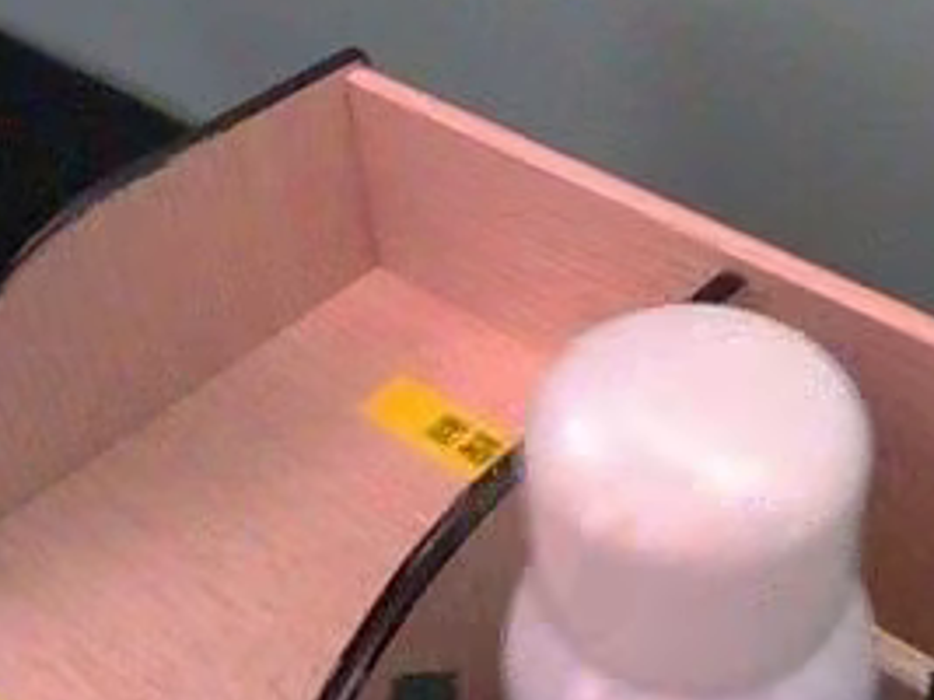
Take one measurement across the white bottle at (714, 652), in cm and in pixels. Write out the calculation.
Actual span: about 4.3 cm
Edge pixels: (505, 652), (872, 652)
Span in the image = 872 - 505 = 367 px
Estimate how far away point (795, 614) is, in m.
0.138
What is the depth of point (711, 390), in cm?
13.9
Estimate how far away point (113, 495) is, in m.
0.277
